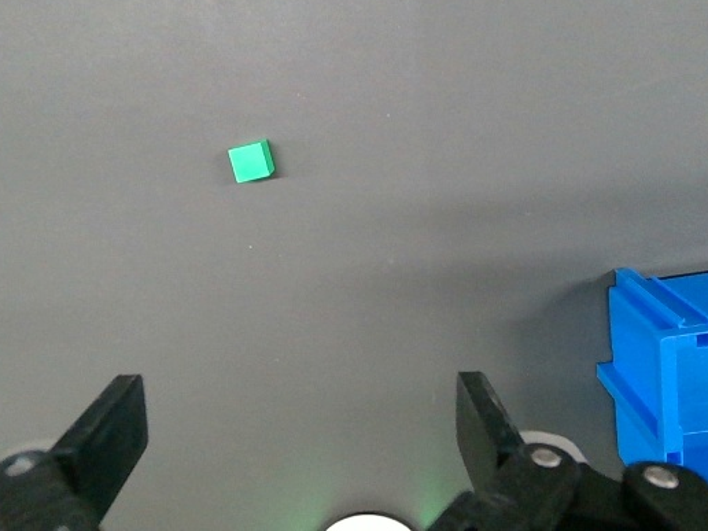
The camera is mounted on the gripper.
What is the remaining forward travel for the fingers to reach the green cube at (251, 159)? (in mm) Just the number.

393

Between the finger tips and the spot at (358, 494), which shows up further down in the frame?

the spot at (358, 494)

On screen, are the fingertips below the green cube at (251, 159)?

yes

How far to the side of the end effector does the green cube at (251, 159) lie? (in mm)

78 to the left

